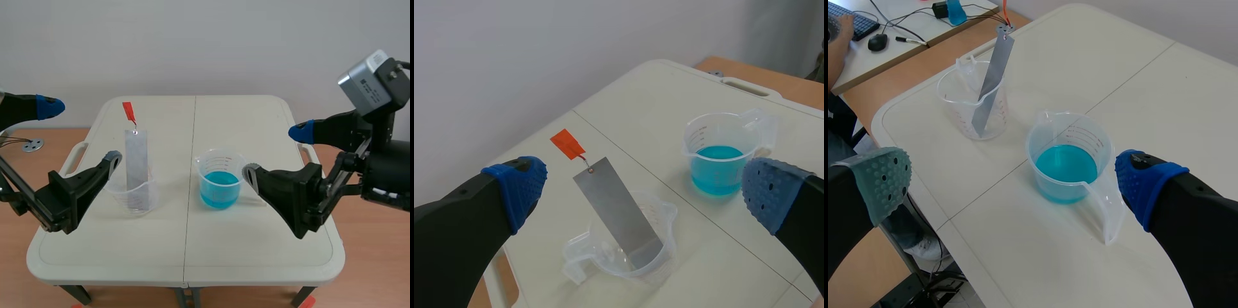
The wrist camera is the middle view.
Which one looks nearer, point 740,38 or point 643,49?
point 643,49

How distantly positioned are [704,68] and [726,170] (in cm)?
81.0

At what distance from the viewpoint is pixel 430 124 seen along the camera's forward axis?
1.906 ft

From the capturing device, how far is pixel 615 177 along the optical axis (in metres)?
0.288

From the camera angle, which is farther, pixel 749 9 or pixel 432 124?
pixel 749 9

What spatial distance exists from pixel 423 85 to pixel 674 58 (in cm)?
75.6

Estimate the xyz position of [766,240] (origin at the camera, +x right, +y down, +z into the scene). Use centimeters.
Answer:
(17.4, 9.7, 29.9)

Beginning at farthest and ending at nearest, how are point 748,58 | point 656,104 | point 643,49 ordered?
point 748,58
point 643,49
point 656,104

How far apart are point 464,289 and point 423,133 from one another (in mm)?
664

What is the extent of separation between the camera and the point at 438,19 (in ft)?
1.658

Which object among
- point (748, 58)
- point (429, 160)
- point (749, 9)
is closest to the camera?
point (429, 160)

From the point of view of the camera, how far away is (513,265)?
1.204 feet

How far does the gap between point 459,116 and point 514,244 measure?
0.394 metres

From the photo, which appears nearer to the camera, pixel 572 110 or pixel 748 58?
pixel 572 110

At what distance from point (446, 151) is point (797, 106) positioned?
77.2cm

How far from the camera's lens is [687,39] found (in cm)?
91.0

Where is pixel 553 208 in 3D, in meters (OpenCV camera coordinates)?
(-0.112, 0.082, 0.423)

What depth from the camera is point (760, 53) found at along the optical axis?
1.244m

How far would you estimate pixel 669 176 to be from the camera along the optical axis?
0.403 meters

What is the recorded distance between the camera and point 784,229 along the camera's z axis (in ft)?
0.285

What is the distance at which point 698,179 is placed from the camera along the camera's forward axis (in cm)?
35.2

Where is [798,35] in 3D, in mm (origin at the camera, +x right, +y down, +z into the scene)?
(993, -695, 1393)

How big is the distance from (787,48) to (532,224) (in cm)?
162.4
